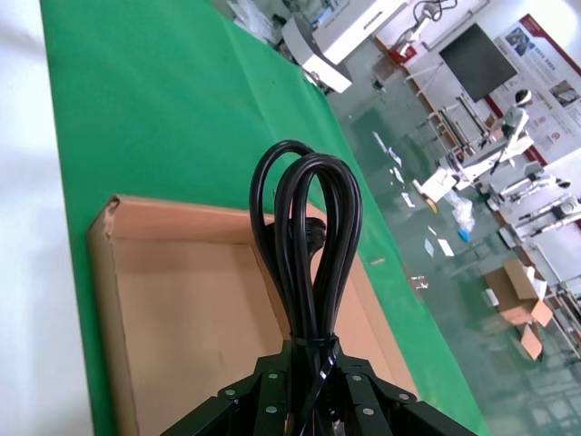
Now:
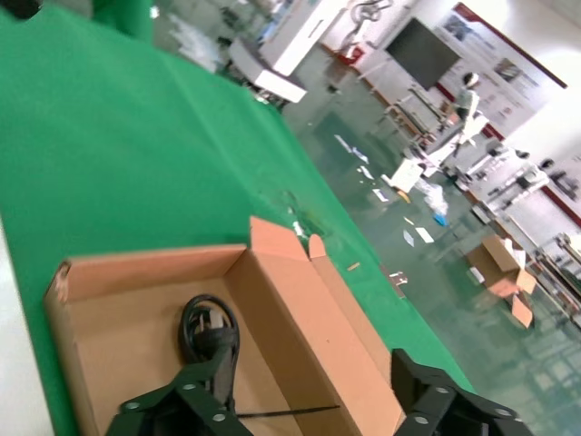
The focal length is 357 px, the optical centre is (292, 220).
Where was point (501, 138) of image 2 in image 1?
[543, 163]
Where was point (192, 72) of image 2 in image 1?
[250, 41]
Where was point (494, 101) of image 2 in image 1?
[543, 123]
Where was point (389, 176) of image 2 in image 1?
[421, 183]
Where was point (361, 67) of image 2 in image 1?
[411, 68]
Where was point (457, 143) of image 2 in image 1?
[497, 161]
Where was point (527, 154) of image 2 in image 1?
[568, 184]
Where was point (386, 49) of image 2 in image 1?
[440, 53]
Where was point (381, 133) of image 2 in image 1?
[420, 139]
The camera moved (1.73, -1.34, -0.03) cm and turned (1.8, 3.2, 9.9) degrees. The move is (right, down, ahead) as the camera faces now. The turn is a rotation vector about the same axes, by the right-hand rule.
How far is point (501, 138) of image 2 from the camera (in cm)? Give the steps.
Match in image 1: (543, 163)
Lens distortion: small
Without the rotation = (543, 163) rotated by (-1.8, -3.2, -9.9) degrees = (501, 137)
Disparity in y = 137 - 138 = -1 px, too small to triangulate
Estimated depth ≈ 572.4 cm
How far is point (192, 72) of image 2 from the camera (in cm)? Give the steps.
Match in image 1: (250, 41)
Lens distortion: small
Without the rotation = (250, 41) rotated by (-1.8, -3.2, -9.9) degrees = (201, 64)
Disparity in x = 201 - 192 = 9 px, too small to triangulate
Estimated depth ≈ 68.9 cm
